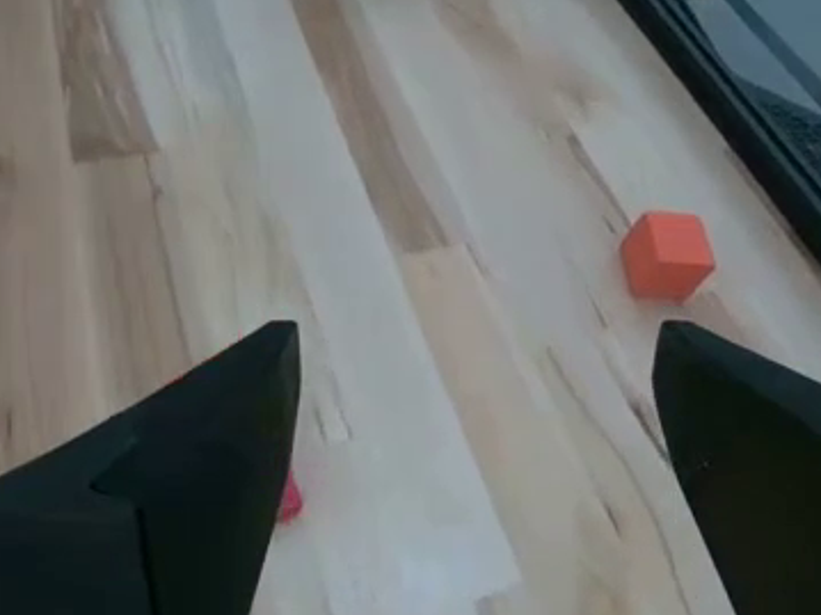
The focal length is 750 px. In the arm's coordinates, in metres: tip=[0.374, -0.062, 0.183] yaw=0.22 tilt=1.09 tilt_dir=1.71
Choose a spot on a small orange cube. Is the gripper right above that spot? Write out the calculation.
Small orange cube: pixel (668, 254)
Where the gripper would land: below the image
Offset right in the image ≈ 0.131 m
Offset up in the image ≈ 0.159 m
Image right, in the arm's axes = (cos(yaw), sin(yaw)) = (cos(0.22), sin(0.22)) = (0.976, 0.218)
Image up, in the arm's axes = (-sin(yaw), cos(yaw)) = (-0.218, 0.976)
Move = offset right · image right + offset up · image up = 0.131 · (0.976, 0.218) + 0.159 · (-0.218, 0.976) = (0.093, 0.184) m
Target = tip + move = (0.374, -0.062) + (0.093, 0.184) = (0.467, 0.122) m
Distance to move = √(0.093² + 0.184²) = 0.206 m
Lined up (within 0.02 m)? 0.206 ≥ 0.02, so no
